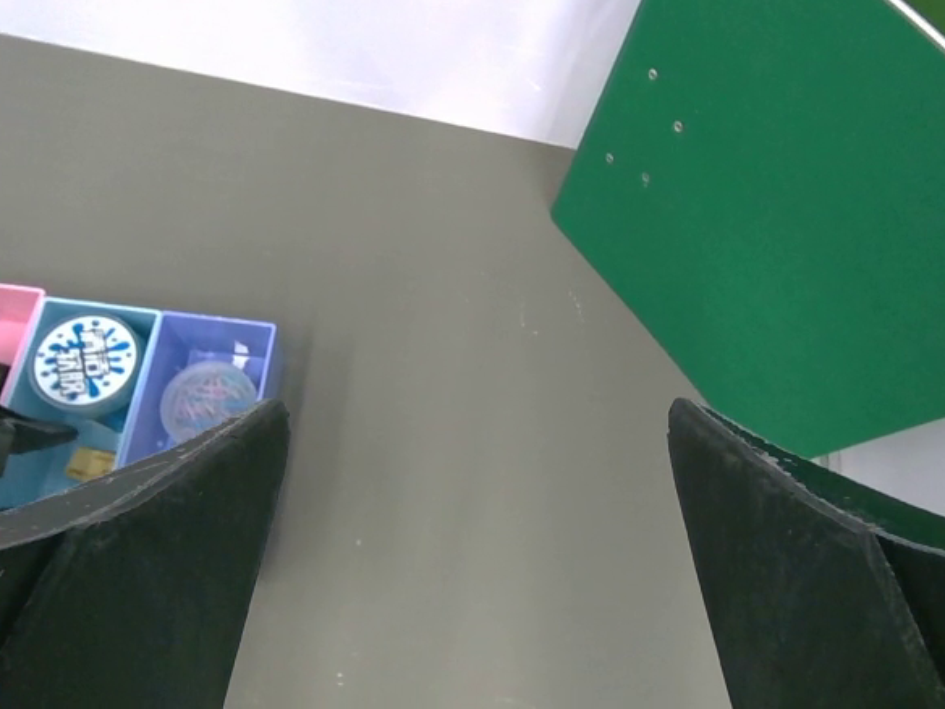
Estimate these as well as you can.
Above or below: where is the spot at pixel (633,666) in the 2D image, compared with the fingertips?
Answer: In the 2D image, the spot at pixel (633,666) is below the fingertips.
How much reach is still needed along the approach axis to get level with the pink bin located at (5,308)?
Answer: About 0.211m along the axis.
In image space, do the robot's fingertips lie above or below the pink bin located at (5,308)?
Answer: In the image, the robot's fingertips are below the pink bin located at (5,308).
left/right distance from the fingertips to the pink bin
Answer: My estimate is 0.336m left.
